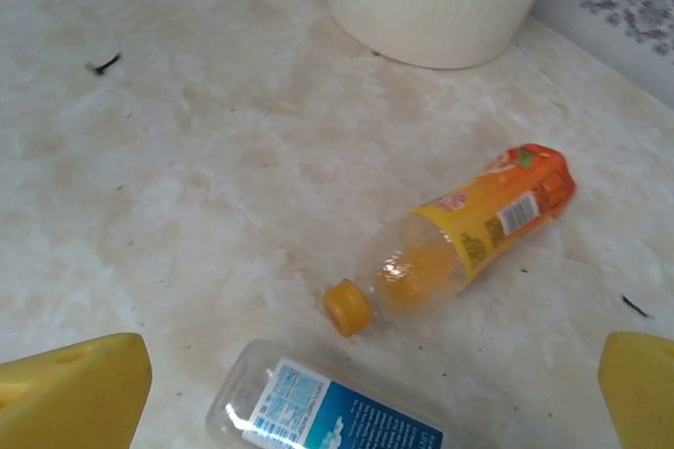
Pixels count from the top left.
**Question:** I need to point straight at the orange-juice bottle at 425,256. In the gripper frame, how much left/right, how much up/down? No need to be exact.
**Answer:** Shift 0.03 metres right and 0.09 metres down.

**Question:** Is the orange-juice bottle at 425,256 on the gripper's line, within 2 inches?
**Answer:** No

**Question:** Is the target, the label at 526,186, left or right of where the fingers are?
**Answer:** Right, I think.

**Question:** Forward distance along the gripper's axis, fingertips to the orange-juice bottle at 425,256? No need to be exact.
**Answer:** Around 0.17 metres forward.

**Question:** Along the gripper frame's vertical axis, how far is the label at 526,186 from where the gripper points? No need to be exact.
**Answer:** The gripper should go 0.07 metres down.

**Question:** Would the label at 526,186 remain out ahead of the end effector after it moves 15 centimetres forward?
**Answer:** Yes

